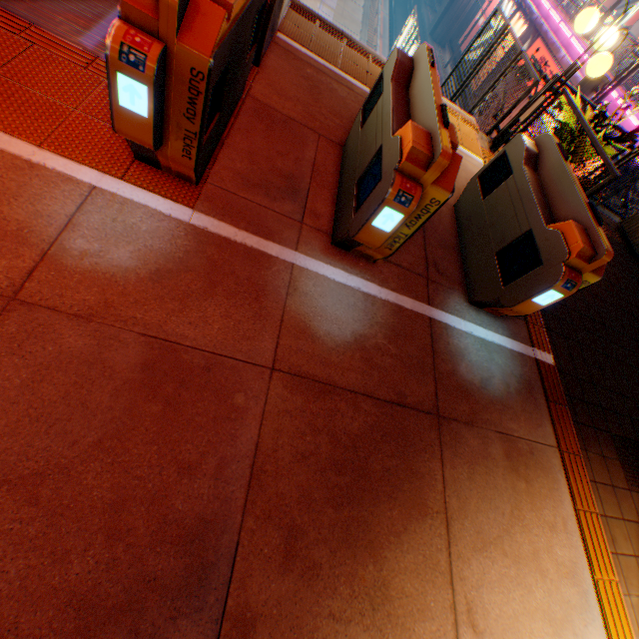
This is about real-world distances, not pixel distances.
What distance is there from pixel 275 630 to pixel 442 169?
286cm

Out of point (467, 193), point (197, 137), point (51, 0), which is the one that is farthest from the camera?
point (467, 193)

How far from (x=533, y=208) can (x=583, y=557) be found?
3.17m

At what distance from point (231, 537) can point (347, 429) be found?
97cm

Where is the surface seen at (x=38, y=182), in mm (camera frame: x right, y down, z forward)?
(-1862, -910, 2117)

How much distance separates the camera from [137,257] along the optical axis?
2184 millimetres

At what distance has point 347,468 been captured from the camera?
7.11ft

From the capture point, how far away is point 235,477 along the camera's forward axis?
186 cm

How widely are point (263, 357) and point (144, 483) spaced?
3.21 feet

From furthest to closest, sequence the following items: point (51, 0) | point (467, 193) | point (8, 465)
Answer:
point (467, 193) > point (51, 0) > point (8, 465)

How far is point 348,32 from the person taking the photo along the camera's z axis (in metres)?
22.4

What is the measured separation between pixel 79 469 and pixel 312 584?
4.53ft

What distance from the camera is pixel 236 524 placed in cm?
176

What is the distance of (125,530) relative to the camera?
1.55 metres

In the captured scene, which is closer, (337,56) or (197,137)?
(197,137)

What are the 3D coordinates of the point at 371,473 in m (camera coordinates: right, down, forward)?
(0.37, 1.08, 2.23)

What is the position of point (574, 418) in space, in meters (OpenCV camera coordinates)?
(2.81, 1.09, 3.52)

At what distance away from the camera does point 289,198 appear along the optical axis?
3.09 metres

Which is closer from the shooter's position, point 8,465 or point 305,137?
point 8,465

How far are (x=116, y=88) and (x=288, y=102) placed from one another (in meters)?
2.53

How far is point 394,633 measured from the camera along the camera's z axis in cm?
186

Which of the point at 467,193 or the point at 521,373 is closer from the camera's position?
the point at 521,373

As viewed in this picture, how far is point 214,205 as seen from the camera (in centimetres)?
266
